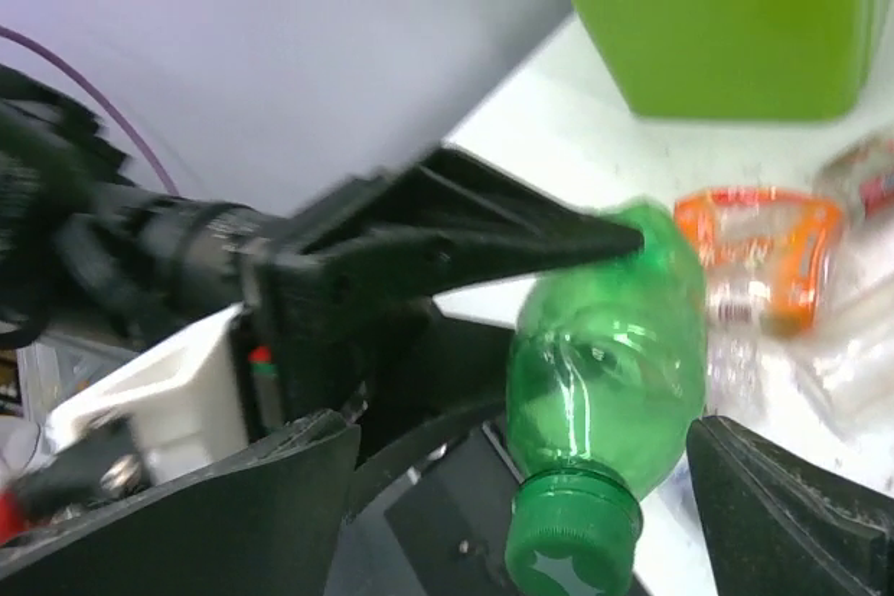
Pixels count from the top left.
**To drag the crushed orange-labelled bottle seen at (763, 231) toward the centre of the photo, which way should it be pulled, right or left?
A) right
B) left**
B

**After mirroring the image top-to-bottom, on which side of the gripper, right or left, would the crushed orange-labelled bottle seen at (763, 231) sit?
A) left
B) right**
B

**Would it be incorrect to say the green bottle seen at (606, 375) sits farther from the lens than the crushed orange-labelled bottle seen at (763, 231)?
A) yes
B) no**
A

**If you rotated this photo by 180 degrees, would the crushed orange-labelled bottle seen at (763, 231) be the higher of the two, compared with the green bottle seen at (606, 375)?
A) yes
B) no**
B

**The green bottle seen at (606, 375) gets reached by a sideways scan starting at the image centre if the scan goes which way, right or left?
A) right
B) left**
A

**Suppose a sound pulse were emitted from the camera. Which would it hit sooner, the crushed orange-labelled bottle seen at (763, 231) or the green bottle seen at (606, 375)?
A) the green bottle
B) the crushed orange-labelled bottle**
A

